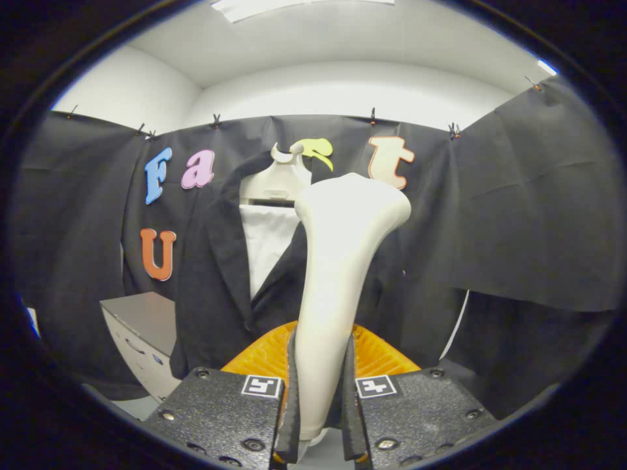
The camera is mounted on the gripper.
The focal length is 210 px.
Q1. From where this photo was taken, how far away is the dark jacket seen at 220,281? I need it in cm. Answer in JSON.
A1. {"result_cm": 31.6}

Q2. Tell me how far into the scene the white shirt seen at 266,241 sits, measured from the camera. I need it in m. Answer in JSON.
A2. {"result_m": 0.327}

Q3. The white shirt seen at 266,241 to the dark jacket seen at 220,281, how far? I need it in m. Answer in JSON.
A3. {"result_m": 0.109}

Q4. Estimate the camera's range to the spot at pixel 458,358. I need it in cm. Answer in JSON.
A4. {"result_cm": 47.9}

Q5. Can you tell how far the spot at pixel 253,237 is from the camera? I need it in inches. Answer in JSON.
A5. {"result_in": 13.1}

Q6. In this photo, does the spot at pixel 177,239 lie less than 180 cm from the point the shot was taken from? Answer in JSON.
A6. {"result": true}

